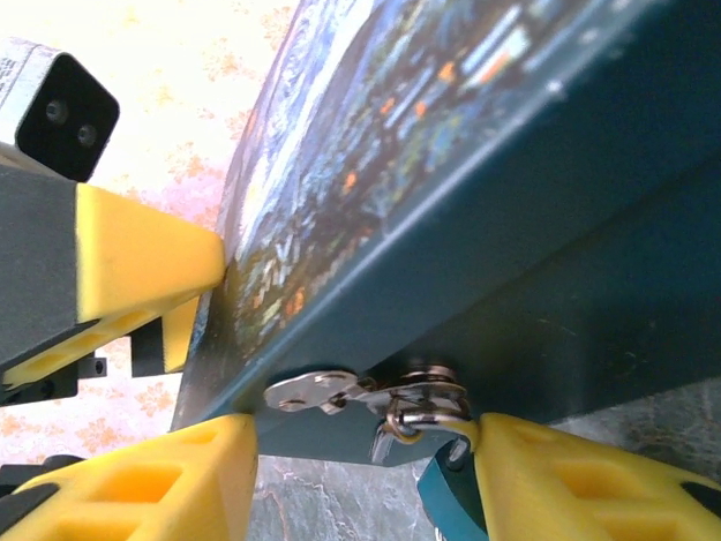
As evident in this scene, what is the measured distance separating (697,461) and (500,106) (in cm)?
7.9

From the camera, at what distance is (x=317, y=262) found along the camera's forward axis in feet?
0.22

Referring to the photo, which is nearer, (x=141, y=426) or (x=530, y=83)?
(x=530, y=83)

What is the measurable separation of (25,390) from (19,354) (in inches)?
2.48

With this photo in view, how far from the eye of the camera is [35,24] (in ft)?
1.71

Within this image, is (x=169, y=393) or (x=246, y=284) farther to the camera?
(x=169, y=393)

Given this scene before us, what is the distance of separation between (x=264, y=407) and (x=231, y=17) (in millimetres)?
627

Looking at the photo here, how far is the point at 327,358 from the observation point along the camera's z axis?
2.85 inches

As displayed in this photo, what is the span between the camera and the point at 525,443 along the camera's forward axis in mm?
76

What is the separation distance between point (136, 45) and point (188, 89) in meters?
0.07

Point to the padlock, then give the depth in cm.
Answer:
[451,509], 10.5 cm

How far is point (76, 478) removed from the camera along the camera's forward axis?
0.221 ft

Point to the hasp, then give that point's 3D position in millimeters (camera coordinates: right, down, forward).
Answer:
(320, 391), at (-7, 21, 80)

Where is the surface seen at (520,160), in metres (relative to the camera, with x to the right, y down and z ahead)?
(0.015, -0.010, 0.041)

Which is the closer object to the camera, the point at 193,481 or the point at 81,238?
the point at 193,481

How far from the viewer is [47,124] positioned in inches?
6.68

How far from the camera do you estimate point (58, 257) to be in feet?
0.34

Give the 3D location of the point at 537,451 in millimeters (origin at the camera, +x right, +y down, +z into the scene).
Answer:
(29, 30, 73)

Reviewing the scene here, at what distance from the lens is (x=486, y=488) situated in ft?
0.29
